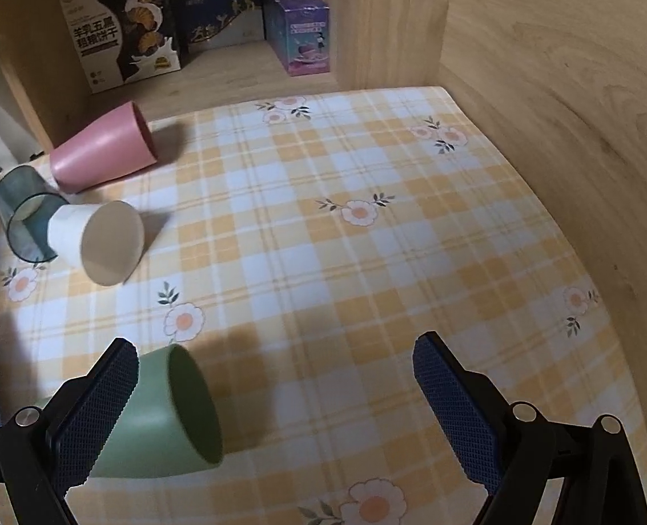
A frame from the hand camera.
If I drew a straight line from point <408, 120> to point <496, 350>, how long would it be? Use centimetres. 28.2 centimetres
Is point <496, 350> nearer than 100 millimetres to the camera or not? Nope
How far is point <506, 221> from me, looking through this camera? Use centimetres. 30.9 centimetres
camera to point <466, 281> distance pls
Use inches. 10.6 inches
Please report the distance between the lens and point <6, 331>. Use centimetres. 21.3 centimetres
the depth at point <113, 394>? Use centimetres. 8.3 centimetres
